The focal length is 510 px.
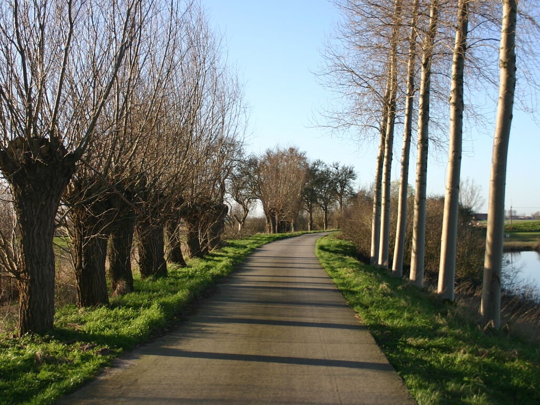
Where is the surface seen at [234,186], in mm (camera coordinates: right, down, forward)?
(-2778, -1213, 39498)

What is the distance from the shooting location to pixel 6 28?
7.35 metres

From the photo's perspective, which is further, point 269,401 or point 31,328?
point 31,328

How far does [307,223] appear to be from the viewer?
71142mm

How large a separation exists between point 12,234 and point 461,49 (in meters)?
10.0

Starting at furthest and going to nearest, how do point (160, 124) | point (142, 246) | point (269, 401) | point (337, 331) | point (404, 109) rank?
point (404, 109) > point (142, 246) > point (160, 124) > point (337, 331) > point (269, 401)

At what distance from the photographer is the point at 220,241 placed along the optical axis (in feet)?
88.7

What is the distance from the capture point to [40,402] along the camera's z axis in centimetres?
487

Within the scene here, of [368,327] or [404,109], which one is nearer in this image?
[368,327]

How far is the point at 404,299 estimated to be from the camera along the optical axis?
10889 millimetres

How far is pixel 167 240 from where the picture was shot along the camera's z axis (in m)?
16.4

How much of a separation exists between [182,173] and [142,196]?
215cm

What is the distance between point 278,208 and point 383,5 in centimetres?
3343

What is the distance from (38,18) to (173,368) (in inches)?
209

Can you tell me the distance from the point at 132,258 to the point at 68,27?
883cm

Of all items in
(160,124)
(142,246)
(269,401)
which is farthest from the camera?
(142,246)

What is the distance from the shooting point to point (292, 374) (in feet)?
19.4

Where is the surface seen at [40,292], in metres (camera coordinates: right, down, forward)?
(-3.30, 1.30, 7.29)

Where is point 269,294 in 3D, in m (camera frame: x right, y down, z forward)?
(-0.01, 2.16, 11.93)

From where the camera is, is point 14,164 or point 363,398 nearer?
point 363,398

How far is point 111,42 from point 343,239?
27.2 meters

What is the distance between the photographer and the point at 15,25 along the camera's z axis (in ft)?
22.4

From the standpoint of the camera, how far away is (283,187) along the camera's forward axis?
4638 centimetres
